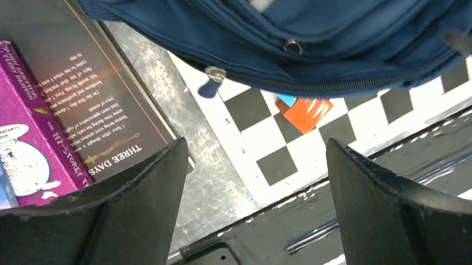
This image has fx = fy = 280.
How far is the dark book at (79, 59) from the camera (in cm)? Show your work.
Actual size ~ 7.1 cm
Edge pixels: (42, 91), (107, 36)
Apparent size = sqrt((107 - 42)**2 + (91 - 36)**2) = 85 px
Distance from the camera = focal length * actual size / apparent size = 280 * 7.1 / 85 = 23.4 cm
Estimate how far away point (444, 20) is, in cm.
20.8
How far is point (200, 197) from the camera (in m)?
0.301
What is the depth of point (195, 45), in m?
0.186
